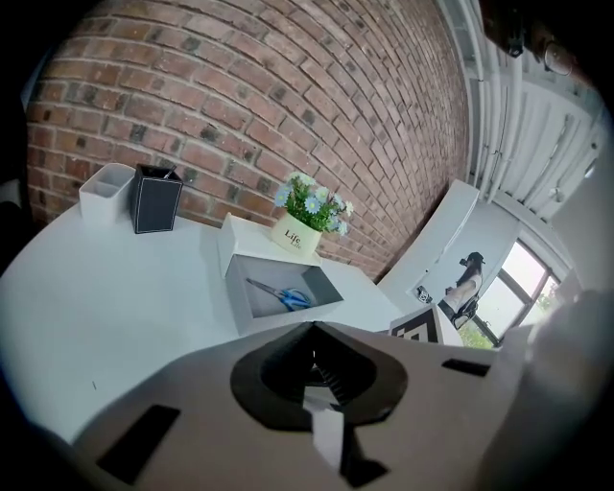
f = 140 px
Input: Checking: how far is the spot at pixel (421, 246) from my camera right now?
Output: About 1.087 meters from the camera.
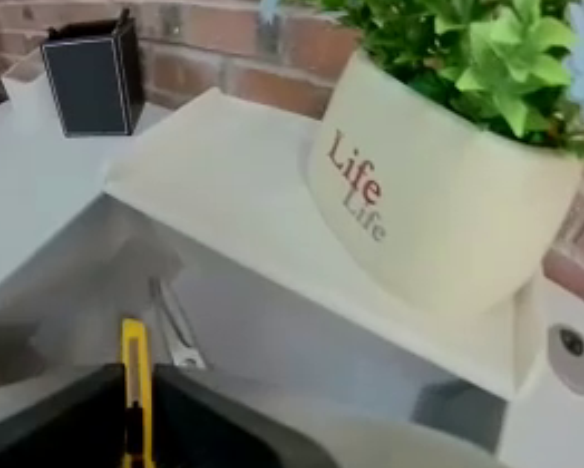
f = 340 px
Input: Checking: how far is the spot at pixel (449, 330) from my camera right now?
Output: About 0.152 meters from the camera.
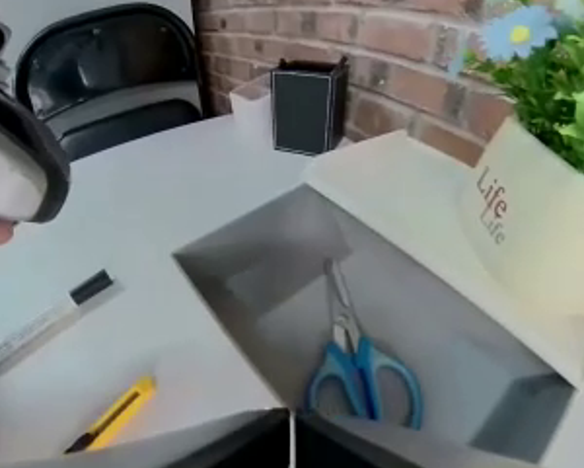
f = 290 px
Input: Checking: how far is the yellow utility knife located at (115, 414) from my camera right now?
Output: About 0.155 meters from the camera.
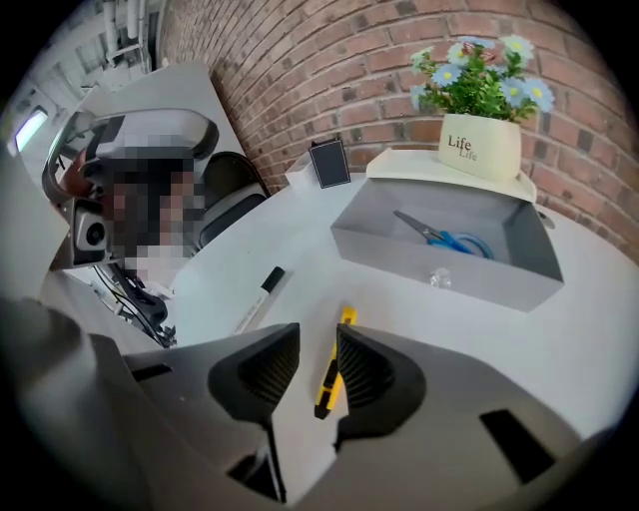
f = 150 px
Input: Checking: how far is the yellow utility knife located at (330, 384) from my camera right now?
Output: About 0.099 meters from the camera.
